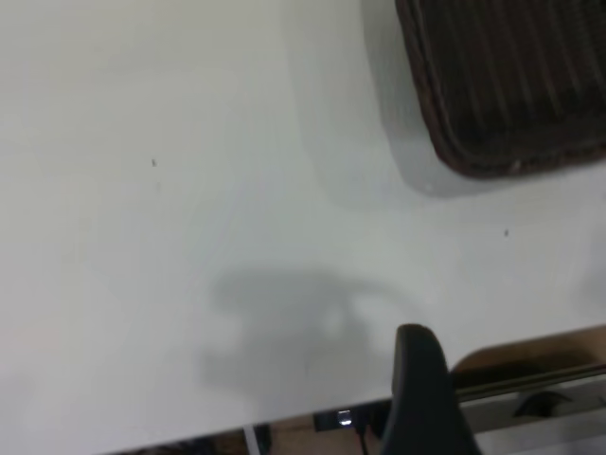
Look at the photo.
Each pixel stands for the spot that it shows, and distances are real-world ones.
Question: distance the spot at x=15, y=257 and the spot at x=50, y=52
Answer: Looks like 17.5 centimeters.

Question: Compute the depth of the spot at x=496, y=173 in camera coordinates.
Answer: Estimated at 39.1 centimeters.

Question: Estimate how far from the lens the spot at x=15, y=257 is.
Answer: Approximately 48.3 centimeters.

Question: Distance, the spot at x=289, y=189 to the spot at x=334, y=118?
Answer: 7.1 centimeters or so.

